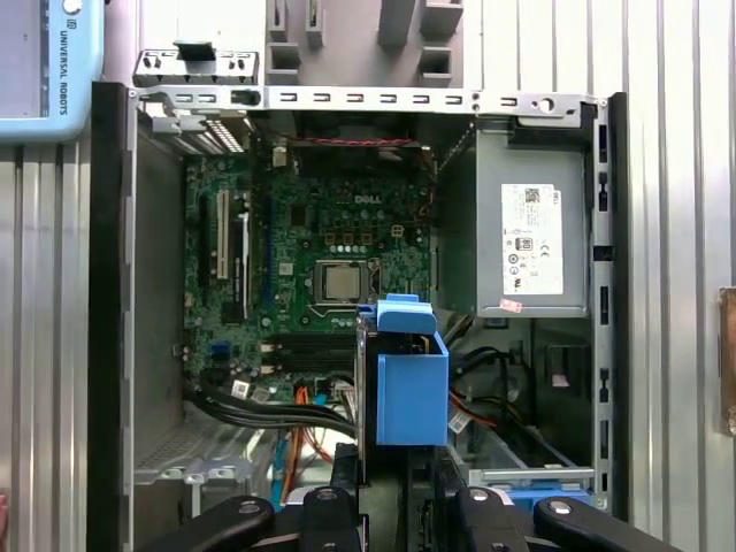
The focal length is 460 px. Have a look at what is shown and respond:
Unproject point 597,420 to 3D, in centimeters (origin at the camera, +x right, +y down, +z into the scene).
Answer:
(15.6, 9.5, 30.8)

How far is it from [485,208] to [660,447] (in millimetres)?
363

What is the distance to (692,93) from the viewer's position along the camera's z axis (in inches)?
19.24

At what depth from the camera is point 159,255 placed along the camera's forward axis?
0.398m

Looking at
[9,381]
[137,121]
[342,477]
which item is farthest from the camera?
[9,381]

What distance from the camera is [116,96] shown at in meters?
0.294

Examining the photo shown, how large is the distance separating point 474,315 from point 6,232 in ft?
1.537

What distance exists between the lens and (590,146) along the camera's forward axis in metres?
0.314

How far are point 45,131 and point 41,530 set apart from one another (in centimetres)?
39.5

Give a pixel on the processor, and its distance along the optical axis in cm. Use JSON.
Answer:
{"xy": [342, 280], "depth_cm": 44.8}

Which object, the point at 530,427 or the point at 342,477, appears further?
the point at 530,427

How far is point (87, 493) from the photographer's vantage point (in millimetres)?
287

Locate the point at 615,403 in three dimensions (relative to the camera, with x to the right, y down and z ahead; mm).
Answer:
(169, 83, 308)

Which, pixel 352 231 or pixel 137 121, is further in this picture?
pixel 352 231

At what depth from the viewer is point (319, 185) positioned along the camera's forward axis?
0.454 m

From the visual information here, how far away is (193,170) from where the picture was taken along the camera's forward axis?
44.9cm

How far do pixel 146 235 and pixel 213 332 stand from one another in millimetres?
121

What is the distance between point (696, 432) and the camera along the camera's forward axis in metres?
0.482
